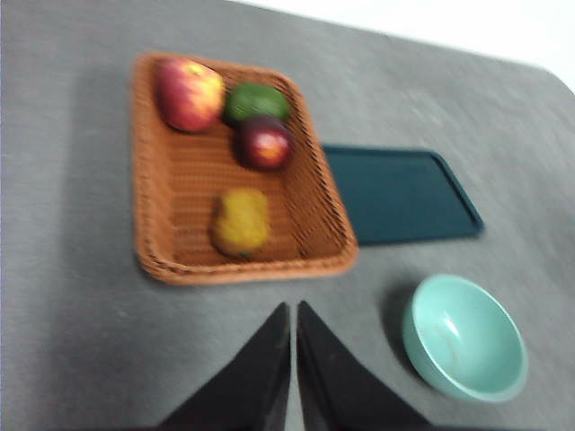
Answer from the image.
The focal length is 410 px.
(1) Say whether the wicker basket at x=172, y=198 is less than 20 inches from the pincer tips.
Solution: yes
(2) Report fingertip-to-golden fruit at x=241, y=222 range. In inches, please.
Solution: 10.0 inches
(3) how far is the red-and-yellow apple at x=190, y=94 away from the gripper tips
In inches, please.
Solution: 14.3 inches
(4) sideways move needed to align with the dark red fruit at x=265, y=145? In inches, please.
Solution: 1.3 inches to the left
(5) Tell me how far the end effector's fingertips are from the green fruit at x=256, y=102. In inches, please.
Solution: 15.3 inches
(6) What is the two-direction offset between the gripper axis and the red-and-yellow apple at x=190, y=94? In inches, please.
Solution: 4.4 inches to the left and 1.6 inches up
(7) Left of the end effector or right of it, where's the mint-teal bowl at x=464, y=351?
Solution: right
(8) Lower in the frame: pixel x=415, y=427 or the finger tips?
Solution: pixel x=415, y=427
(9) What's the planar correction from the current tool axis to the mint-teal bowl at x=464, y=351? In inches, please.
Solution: 7.1 inches to the right and 8.5 inches down
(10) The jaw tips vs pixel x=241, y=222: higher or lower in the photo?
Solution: lower
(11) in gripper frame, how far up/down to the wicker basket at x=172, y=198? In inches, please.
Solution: 2.2 inches down
